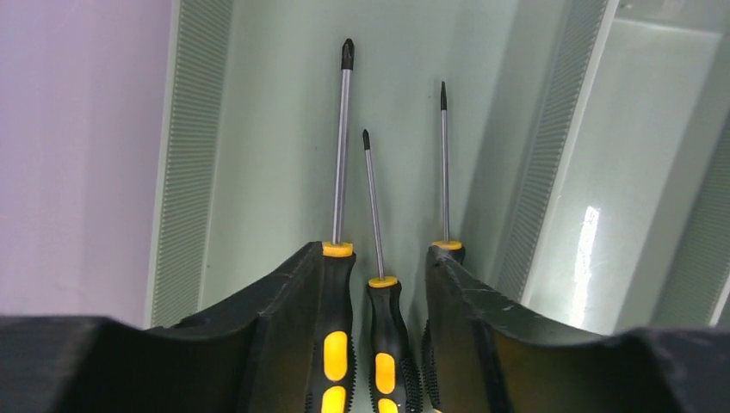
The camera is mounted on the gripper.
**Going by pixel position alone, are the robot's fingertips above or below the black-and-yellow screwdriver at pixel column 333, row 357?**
In the image, the robot's fingertips are above the black-and-yellow screwdriver at pixel column 333, row 357.

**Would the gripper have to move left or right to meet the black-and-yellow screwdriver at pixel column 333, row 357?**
Left, I think.

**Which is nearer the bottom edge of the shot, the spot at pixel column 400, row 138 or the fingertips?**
The fingertips are nearer the bottom of the shot than the spot at pixel column 400, row 138.

